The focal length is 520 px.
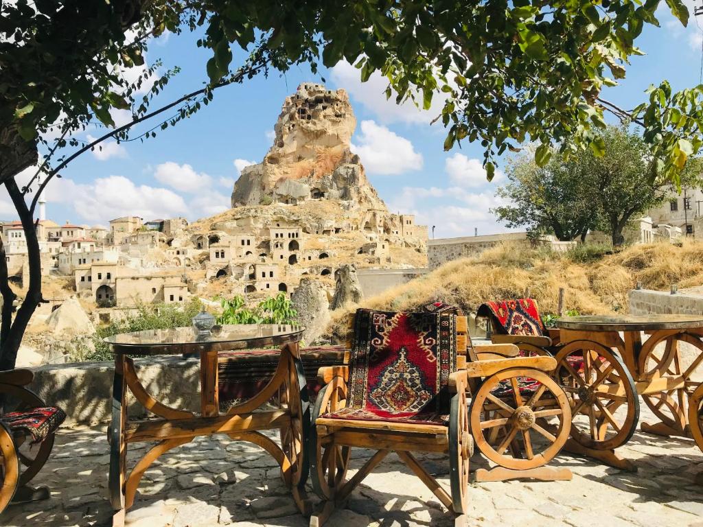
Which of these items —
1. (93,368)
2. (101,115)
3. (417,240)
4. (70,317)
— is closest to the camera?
(101,115)

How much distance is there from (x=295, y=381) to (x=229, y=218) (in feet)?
246

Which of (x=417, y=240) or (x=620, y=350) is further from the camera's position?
(x=417, y=240)

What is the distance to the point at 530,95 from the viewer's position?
381 centimetres

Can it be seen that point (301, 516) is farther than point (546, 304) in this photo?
No

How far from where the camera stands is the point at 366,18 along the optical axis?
2.40 m

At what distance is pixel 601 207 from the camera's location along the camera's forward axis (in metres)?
20.4

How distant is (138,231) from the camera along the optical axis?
75.2 m

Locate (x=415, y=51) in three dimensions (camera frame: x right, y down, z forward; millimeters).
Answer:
(289, -966, 2387)

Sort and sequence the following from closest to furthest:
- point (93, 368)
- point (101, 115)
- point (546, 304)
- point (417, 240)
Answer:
point (101, 115) < point (93, 368) < point (546, 304) < point (417, 240)

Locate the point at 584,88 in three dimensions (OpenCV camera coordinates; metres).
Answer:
(1.56, -1.17, 3.50)

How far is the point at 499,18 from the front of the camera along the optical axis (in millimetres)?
2422

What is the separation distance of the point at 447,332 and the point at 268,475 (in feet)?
5.11

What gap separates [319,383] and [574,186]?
2046cm

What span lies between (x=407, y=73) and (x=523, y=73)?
91 centimetres

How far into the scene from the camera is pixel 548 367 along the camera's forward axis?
3277 millimetres

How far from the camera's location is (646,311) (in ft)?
30.0

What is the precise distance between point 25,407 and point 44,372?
154 cm

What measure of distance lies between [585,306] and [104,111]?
46.1 ft

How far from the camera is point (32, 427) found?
2.87 metres

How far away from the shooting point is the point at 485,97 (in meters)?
4.29

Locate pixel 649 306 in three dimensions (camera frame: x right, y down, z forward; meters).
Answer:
(5.12, 0.74, 8.98)

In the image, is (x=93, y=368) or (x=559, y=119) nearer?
(x=559, y=119)
